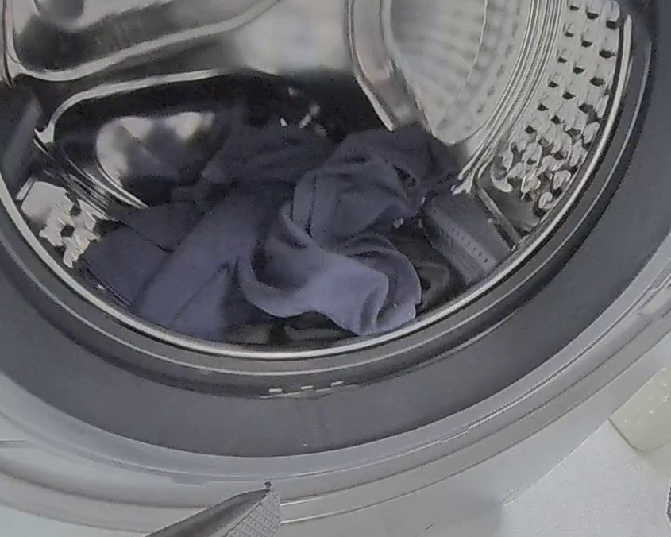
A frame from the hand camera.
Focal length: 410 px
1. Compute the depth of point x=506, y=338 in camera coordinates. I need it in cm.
Roughly 24.7cm.
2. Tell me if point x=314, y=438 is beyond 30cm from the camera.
no
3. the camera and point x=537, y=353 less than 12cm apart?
no
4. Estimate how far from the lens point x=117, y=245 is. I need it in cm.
Roughly 37.8cm.
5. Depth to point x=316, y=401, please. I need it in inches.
I'd estimate 9.8in.
